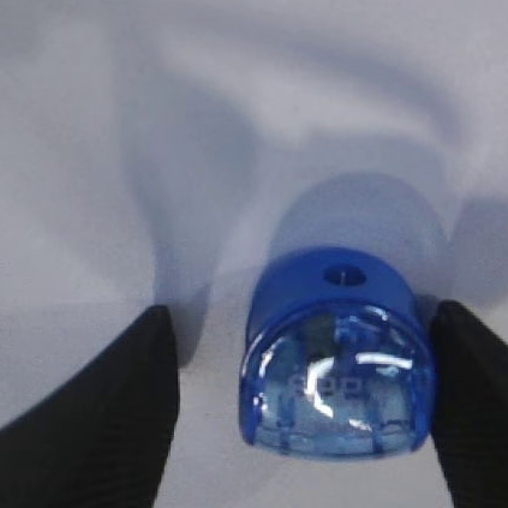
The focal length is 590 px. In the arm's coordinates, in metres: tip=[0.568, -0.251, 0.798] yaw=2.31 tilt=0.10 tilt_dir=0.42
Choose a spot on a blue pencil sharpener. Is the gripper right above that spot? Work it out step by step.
Blue pencil sharpener: pixel (338, 372)
Where the gripper would land: (298, 320)
Error right in the image ~ 0.008 m
Error up in the image ~ 0.001 m
Image right, in the arm's axes = (cos(yaw), sin(yaw)) = (cos(2.31), sin(2.31)) = (-0.674, 0.739)
Image up, in the arm's axes = (-sin(yaw), cos(yaw)) = (-0.739, -0.674)
Move = error right * image right + error up * image up = 0.008 * (-0.674, 0.739) + 0.001 * (-0.739, -0.674) = (-0.006, 0.005) m
Target = tip + move = (0.568, -0.251) + (-0.006, 0.005) = (0.562, -0.246) m
Length of the move = sqrt((-0.006)**2 + 0.005**2) = 0.008 m
Lined up (within 0.02 m)? 0.008 < 0.02, so yes
